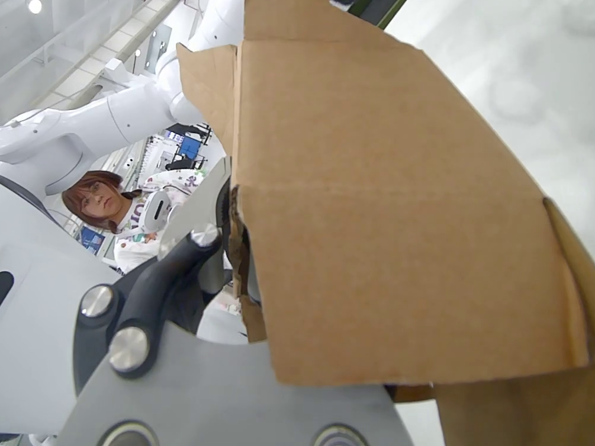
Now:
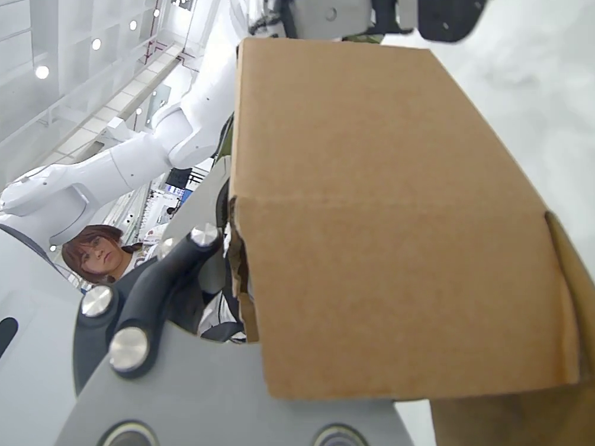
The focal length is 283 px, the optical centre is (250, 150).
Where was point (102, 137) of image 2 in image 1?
[100, 79]
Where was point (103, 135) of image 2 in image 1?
[101, 77]
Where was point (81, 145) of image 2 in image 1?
[79, 87]
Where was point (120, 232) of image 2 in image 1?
[119, 178]
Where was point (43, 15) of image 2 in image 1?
out of view
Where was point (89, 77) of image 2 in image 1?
[85, 13]
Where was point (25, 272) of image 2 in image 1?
[19, 225]
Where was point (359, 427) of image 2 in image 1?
on the gripper
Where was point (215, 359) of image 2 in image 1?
on the gripper
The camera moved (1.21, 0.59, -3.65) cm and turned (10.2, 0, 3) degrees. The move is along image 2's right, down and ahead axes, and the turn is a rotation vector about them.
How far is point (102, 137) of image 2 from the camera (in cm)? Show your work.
Same point in image 1: (100, 79)
Lens distortion: small
With the camera's turn undone = (100, 79) rotated by (-10.2, 0, -3) degrees = (102, 138)
Disparity in y = 138 - 137 = 1 px, too small to triangulate
Depth ≈ 557.5 cm
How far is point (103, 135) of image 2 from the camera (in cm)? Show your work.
Same point in image 1: (101, 77)
Lens distortion: small
With the camera's turn undone = (101, 77) rotated by (-10.2, 0, -3) degrees = (103, 136)
Disparity in y = 136 - 135 = 1 px, too small to triangulate
Depth ≈ 561.8 cm
